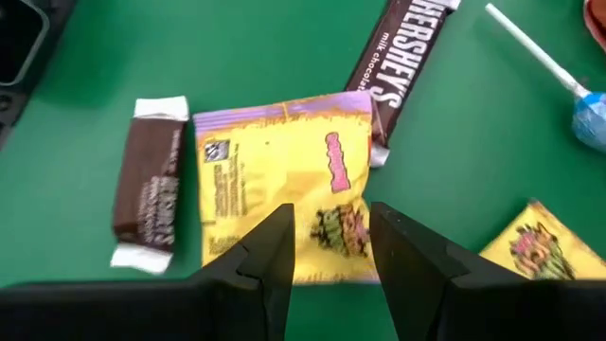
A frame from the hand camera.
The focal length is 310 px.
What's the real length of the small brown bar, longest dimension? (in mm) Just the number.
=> 77
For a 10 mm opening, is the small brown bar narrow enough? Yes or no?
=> no
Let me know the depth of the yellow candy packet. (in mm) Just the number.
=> 121
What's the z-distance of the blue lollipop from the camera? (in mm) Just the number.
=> 115
